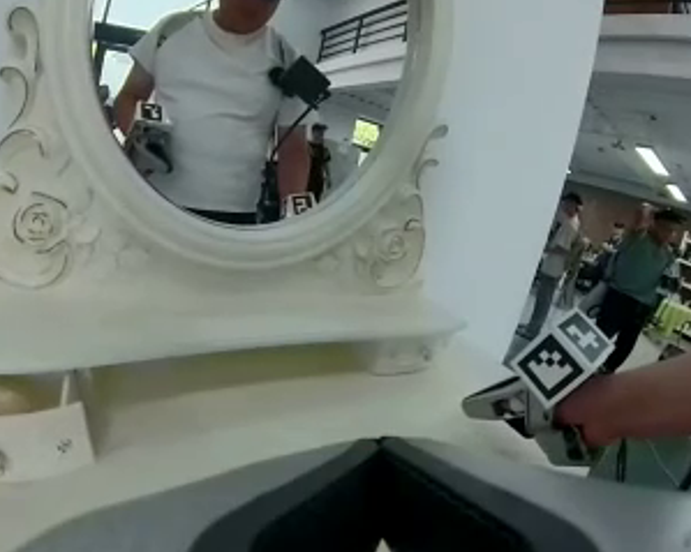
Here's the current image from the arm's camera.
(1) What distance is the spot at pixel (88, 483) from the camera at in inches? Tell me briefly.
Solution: Somewhere near 10.4 inches.
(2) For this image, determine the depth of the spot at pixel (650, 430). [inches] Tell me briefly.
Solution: Estimated at 10.4 inches.
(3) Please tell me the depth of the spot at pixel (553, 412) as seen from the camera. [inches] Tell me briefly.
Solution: Close to 12.3 inches.
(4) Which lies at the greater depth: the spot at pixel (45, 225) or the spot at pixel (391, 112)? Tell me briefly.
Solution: The more distant is the spot at pixel (391, 112).
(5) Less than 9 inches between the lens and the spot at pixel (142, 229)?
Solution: no
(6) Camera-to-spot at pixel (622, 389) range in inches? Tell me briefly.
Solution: 11.1 inches.
